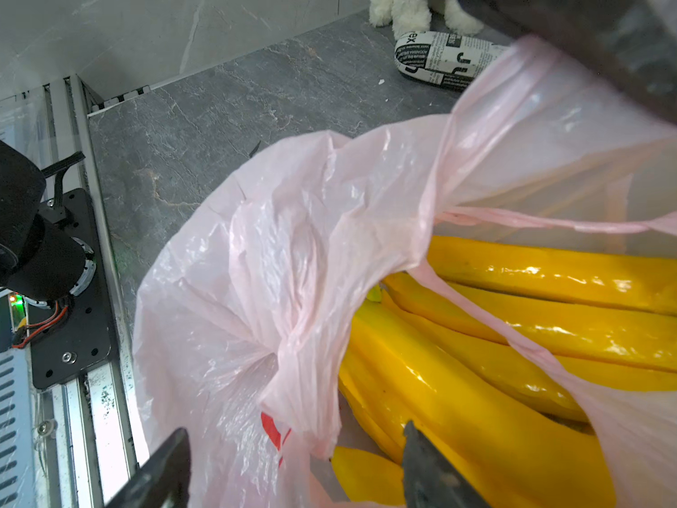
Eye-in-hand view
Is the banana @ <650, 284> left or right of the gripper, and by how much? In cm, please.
16.9 centimetres right
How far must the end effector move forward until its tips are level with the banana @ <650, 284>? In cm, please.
6.7 centimetres
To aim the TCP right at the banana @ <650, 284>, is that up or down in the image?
up
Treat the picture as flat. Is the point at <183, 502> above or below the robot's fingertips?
below
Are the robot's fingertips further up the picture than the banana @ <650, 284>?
no
